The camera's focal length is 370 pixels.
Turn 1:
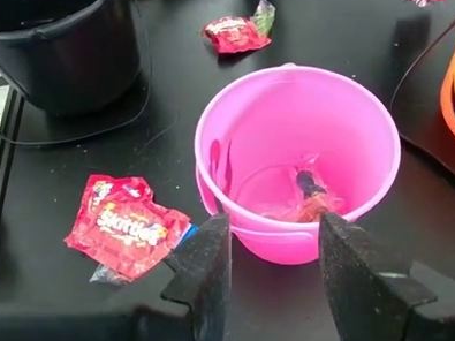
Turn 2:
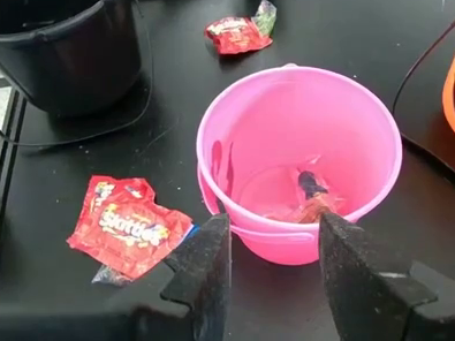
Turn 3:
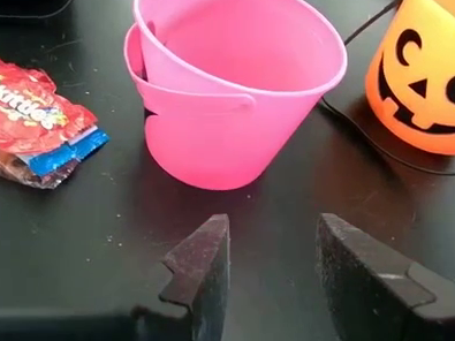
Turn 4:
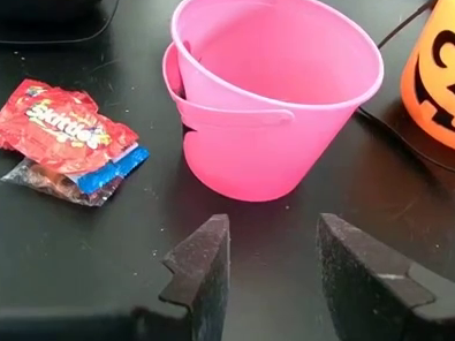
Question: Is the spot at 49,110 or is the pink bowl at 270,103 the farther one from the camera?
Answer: the spot at 49,110

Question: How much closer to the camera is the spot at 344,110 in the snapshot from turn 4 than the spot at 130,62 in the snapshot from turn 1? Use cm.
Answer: 22.0 cm

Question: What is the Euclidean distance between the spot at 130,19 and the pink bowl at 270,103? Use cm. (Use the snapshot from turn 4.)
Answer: 31.0 cm

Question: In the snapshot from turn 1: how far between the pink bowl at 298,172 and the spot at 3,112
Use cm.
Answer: 36.8 cm

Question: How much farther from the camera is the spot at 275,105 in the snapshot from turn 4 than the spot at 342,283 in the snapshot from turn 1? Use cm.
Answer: 11.5 cm

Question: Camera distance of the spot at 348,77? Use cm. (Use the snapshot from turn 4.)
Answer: 28.1 cm

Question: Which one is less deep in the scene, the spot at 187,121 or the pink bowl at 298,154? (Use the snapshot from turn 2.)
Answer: the pink bowl at 298,154

